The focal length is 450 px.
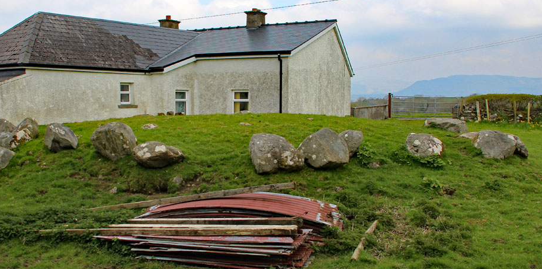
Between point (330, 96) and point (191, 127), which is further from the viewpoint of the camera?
point (330, 96)

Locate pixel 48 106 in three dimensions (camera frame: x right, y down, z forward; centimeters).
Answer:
(-1021, -130, 1983)

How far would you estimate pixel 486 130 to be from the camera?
14527 millimetres

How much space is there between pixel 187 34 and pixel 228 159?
17.7 m

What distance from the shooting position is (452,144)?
49.5 feet

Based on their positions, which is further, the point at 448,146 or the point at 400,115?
the point at 400,115

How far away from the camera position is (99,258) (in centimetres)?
754

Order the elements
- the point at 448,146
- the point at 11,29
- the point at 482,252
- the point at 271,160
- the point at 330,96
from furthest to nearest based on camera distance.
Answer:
the point at 330,96 > the point at 11,29 > the point at 448,146 > the point at 271,160 > the point at 482,252

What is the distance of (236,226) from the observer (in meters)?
7.99

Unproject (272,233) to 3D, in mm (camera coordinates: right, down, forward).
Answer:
(14, 1672, 7546)

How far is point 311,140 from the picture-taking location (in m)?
12.6

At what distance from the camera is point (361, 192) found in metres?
11.3

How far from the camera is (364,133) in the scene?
1600cm

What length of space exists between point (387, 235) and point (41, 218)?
7142 mm

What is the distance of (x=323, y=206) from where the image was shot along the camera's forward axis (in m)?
9.83

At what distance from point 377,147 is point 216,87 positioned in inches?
449

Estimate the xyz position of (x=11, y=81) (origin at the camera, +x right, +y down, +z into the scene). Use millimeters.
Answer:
(-11139, -2280, 18413)

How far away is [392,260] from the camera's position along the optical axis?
7.76 meters

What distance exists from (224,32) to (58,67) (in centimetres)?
1116

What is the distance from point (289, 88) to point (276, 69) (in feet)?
3.68

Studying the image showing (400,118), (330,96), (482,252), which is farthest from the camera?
(400,118)

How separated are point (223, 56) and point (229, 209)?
14870 mm
